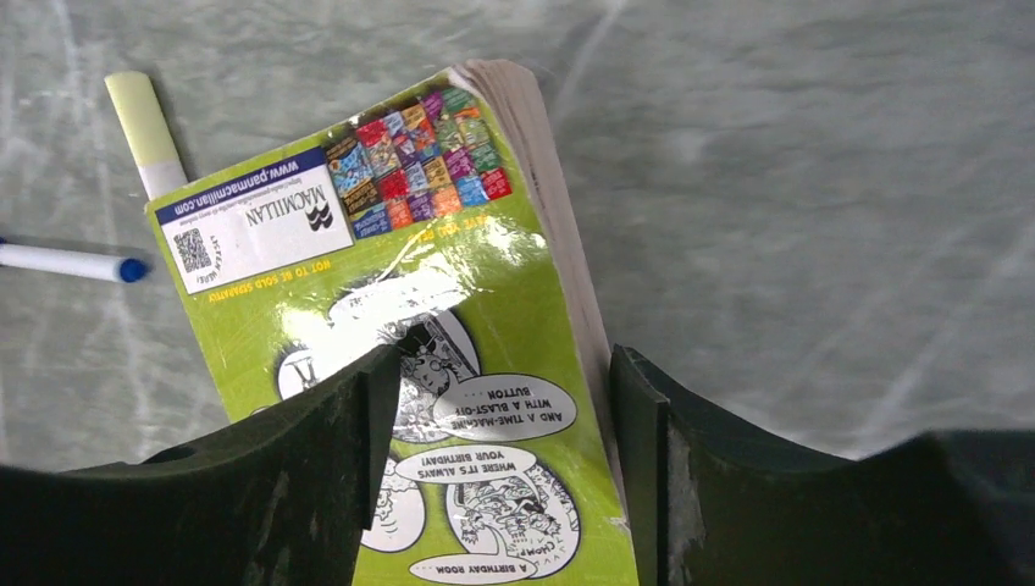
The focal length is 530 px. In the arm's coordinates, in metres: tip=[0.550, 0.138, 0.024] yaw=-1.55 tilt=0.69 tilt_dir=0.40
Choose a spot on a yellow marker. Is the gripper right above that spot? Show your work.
Yellow marker: pixel (131, 90)
Going straight down, the gripper lands at: (506, 356)
Gap right in the image ≈ -0.135 m
Gap up in the image ≈ 0.078 m
Image right, in the arm's axes = (cos(yaw), sin(yaw)) = (cos(-1.55), sin(-1.55)) = (0.021, -1.000)
Image up, in the arm's axes = (-sin(yaw), cos(yaw)) = (1.000, 0.021)
Move = gap right * image right + gap up * image up = -0.135 * (0.021, -1.000) + 0.078 * (1.000, 0.021) = (0.075, 0.137) m
Target = tip + move = (0.550, 0.138) + (0.075, 0.137) = (0.625, 0.275) m
Distance to move = sqrt(0.075^2 + 0.137^2) = 0.156 m
Lined up (within 0.02 m)? 0.156 >= 0.02, so no
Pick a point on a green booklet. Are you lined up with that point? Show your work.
Green booklet: pixel (357, 243)
Going straight down, the gripper lands at: (506, 356)
Gap right in the image ≈ -0.037 m
Gap up in the image ≈ 0.033 m
Image right, in the arm's axes = (cos(yaw), sin(yaw)) = (cos(-1.55), sin(-1.55)) = (0.021, -1.000)
Image up, in the arm's axes = (-sin(yaw), cos(yaw)) = (1.000, 0.021)
Move = gap right * image right + gap up * image up = -0.037 * (0.021, -1.000) + 0.033 * (1.000, 0.021) = (0.032, 0.038) m
Target = tip + move = (0.550, 0.138) + (0.032, 0.038) = (0.582, 0.176) m
Distance to move = sqrt(0.032^2 + 0.038^2) = 0.050 m
Lined up (within 0.02 m)? 0.050 >= 0.02, so no
